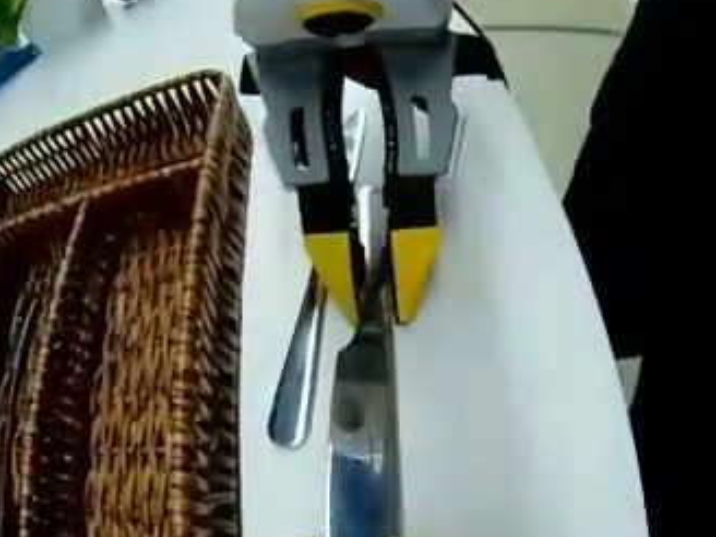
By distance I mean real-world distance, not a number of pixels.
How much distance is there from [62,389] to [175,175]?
5.02 inches

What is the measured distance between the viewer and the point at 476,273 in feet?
0.755

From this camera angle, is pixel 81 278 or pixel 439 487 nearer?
pixel 439 487

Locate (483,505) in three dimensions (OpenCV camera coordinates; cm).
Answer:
(5.4, 9.6, 16.8)

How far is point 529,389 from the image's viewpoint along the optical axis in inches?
7.64

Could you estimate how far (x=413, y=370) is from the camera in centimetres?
20.6

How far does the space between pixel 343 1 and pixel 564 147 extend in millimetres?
1366

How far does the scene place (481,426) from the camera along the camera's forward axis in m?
0.188

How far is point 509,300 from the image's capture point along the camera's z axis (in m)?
0.220

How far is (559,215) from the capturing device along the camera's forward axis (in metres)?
0.246

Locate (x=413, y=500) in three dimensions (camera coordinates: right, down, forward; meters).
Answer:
(0.024, 0.096, 0.173)

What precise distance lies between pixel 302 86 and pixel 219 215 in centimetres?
8.2

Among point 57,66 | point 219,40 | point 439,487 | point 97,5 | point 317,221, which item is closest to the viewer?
point 439,487

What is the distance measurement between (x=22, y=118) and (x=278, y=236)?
44.0 centimetres

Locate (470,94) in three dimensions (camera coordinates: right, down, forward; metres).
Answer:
(0.081, -0.128, 0.313)

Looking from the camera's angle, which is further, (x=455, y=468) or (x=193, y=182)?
(x=193, y=182)

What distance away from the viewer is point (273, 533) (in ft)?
0.564

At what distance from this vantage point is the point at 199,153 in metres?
0.301

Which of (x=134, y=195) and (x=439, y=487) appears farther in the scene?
(x=134, y=195)

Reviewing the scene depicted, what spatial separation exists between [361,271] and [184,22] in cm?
44.9

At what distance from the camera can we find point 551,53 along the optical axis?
158.4 centimetres

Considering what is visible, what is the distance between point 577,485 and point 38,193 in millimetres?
430

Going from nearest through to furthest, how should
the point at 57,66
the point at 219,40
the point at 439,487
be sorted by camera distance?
the point at 439,487 → the point at 219,40 → the point at 57,66
